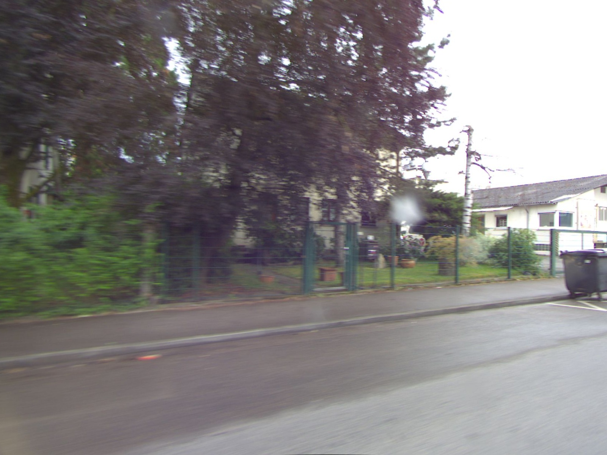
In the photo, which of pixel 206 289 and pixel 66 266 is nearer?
pixel 66 266

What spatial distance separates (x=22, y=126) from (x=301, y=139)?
8398 mm

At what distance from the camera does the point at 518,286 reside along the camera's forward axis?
10247 millimetres

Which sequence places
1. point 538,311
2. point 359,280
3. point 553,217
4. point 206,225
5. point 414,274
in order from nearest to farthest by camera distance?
point 538,311
point 206,225
point 359,280
point 414,274
point 553,217

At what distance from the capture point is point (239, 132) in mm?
7677

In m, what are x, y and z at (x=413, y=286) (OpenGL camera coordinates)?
(3.06, -1.56, -10.14)

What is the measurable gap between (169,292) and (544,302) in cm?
874

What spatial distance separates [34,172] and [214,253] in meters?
12.3

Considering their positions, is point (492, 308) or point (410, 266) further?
point (410, 266)

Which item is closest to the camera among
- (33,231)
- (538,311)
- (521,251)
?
(33,231)

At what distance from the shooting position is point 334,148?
26.8 ft

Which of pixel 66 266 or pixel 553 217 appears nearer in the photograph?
pixel 66 266

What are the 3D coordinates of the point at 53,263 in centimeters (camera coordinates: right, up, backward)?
(-430, -60, -678)

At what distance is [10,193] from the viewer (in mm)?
11203

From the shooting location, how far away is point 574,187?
26732 mm

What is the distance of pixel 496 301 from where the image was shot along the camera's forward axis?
8509mm

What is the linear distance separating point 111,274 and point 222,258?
281 centimetres

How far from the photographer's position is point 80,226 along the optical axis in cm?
815

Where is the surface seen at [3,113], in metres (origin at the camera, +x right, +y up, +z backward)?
(-8.27, 3.02, -10.98)

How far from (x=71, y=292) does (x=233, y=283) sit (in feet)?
10.3

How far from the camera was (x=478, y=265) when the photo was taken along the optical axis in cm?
1349

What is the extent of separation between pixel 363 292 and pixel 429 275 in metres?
3.58

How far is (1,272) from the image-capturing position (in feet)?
21.0
